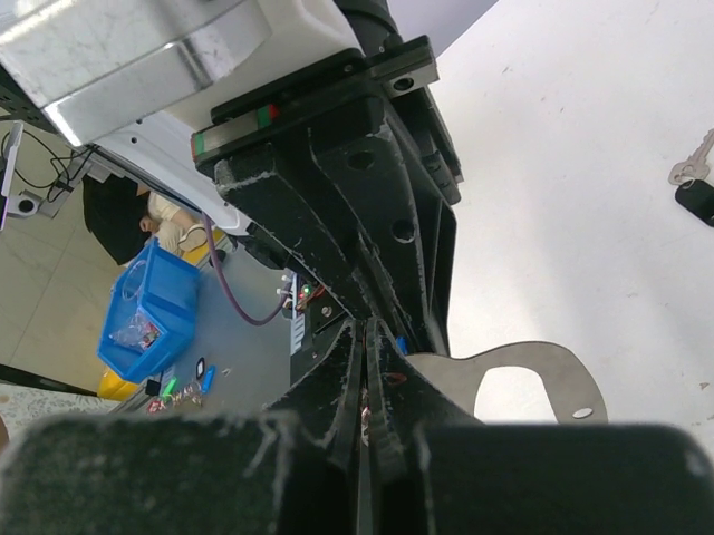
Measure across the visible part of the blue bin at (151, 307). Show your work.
Real size ≈ 24.3 cm
Opposite edges: (113, 370), (187, 263)
Apparent size = √((187 − 113)² + (370 − 263)²) = 130 px
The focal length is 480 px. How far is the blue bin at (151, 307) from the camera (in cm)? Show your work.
Distance from the camera = focal length × real size ÷ apparent size = 480 × 24.3 ÷ 130 = 89.7 cm
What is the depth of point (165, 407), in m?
0.818
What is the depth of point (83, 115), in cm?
9.5
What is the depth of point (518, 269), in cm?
43.1
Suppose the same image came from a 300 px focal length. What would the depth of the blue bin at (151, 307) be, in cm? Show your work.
Distance from the camera = focal length × real size ÷ apparent size = 300 × 24.3 ÷ 130 = 56.1 cm
